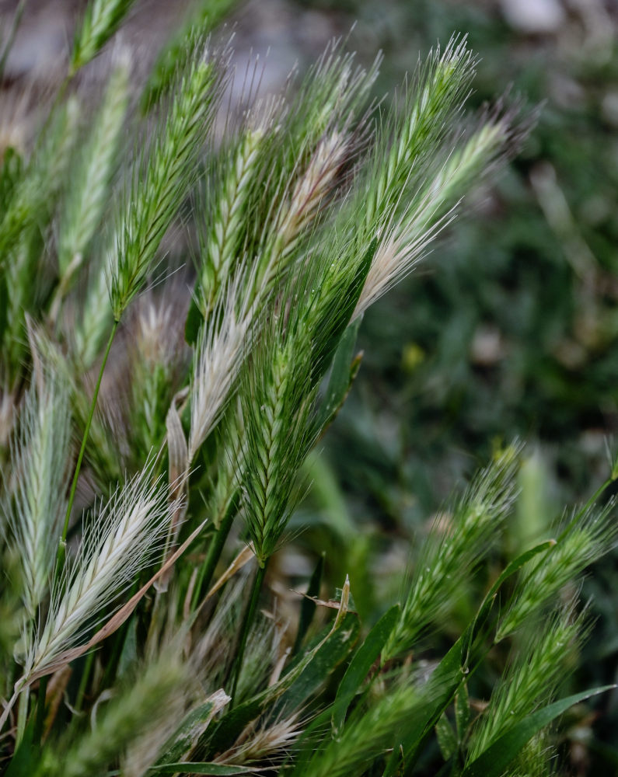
In the real scene, the green stalk at (85, 440) and the wild barley ear at (164, 176) are separated by 8.1cm, point to point.
The camera sees the green stalk at (85, 440) at a depth of 33.9cm.
In the real scene, the narrow pointed leaf at (363, 665) and the surface at (270, 189) are separated by 14.3cm, point to point.
The estimated depth of the wild barley ear at (164, 176) from the camera is 36.5cm.
The green leaf at (288, 683) and the surface at (154, 428) are 8.8cm apart.
Looking through the camera, the narrow pointed leaf at (363, 665) is about 36.5cm away.
